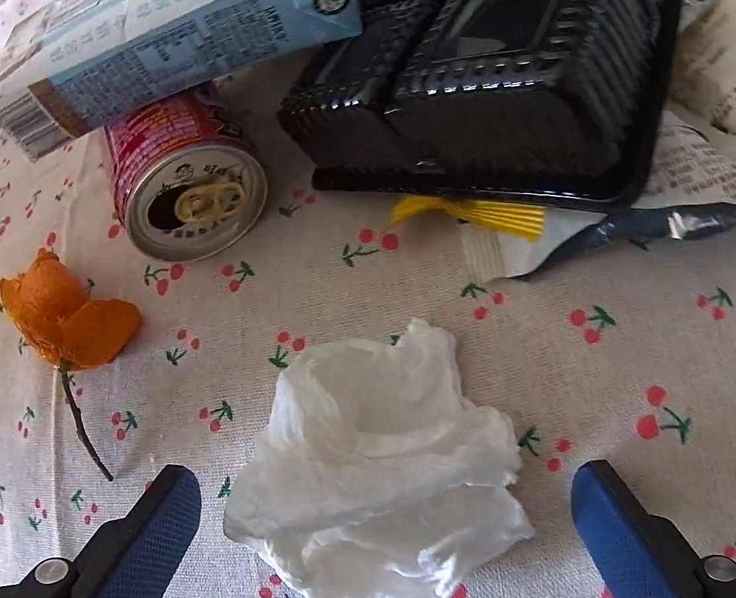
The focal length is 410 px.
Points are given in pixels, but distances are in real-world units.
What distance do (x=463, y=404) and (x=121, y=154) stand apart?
0.511ft

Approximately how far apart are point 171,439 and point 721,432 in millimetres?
202

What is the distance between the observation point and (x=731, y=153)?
11.9cm

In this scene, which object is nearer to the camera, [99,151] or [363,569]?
[363,569]

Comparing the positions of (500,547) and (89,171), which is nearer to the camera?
(500,547)

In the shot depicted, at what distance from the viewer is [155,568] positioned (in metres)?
0.08

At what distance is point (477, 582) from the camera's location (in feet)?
0.40

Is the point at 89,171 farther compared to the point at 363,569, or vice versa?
the point at 89,171

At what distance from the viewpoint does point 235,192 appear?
174mm

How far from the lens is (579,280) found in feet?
0.49

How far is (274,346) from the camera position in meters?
0.17

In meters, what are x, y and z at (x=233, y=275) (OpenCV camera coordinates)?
(-0.056, -0.010, 0.190)

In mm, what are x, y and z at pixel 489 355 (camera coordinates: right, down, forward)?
(40, 18, 150)

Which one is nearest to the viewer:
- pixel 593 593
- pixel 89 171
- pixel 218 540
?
pixel 593 593

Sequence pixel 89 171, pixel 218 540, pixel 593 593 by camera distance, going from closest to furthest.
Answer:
pixel 593 593 → pixel 218 540 → pixel 89 171

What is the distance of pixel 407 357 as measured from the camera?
0.468 ft

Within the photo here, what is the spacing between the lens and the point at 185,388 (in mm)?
176

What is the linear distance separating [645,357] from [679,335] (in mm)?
16

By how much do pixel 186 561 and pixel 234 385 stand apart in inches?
2.86

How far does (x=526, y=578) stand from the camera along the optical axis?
0.387 feet

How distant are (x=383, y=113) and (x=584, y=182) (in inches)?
2.46

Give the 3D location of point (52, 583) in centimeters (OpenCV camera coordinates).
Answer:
(-5.8, 5.0, 5.8)
